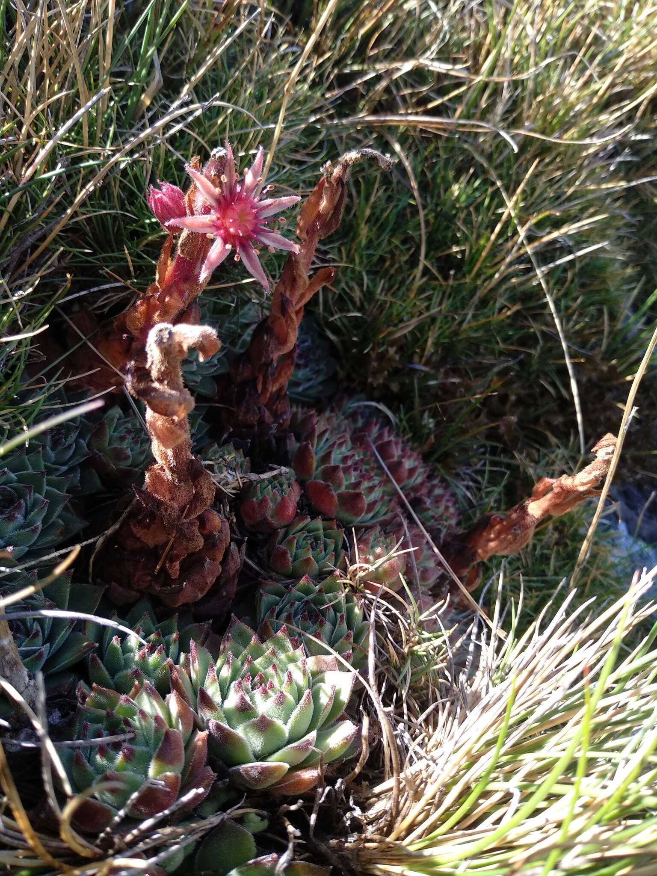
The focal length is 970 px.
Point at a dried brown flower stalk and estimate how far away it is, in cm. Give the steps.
Location: (285, 315)
Edges: (241, 430), (351, 152)
Size in pixels = √((351 - 241)² + (430 - 152)²) = 299 px
Physical size ≈ 7.3 cm
Depth = focal length · physical size / size in pixels = 970 · 7.3 / 299 = 23.7 cm
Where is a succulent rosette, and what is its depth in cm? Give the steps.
Location: (268, 708)
Edges: (191, 651), (340, 759)
Size in pixels = √((340 - 191)² + (759 - 651)²) = 184 px
Physical size ≈ 3.6 cm
Depth = focal length · physical size / size in pixels = 970 · 3.6 / 184 = 19.0 cm
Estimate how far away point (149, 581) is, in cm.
20.9
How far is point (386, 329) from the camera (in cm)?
30.2
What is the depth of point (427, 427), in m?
0.311
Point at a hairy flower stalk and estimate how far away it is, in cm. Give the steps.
Location: (171, 491)
Edges: (168, 605), (176, 326)
Size in pixels = √((176 - 168)² + (605 - 326)²) = 279 px
Physical size ≈ 5.7 cm
Depth = focal length · physical size / size in pixels = 970 · 5.7 / 279 = 19.8 cm
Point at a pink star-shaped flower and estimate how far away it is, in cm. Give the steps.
Location: (236, 218)
Edges: (226, 144), (264, 290)
Size in pixels = √((264 - 226)² + (290 - 144)²) = 151 px
Physical size ≈ 2.9 cm
Depth = focal length · physical size / size in pixels = 970 · 2.9 / 151 = 18.6 cm
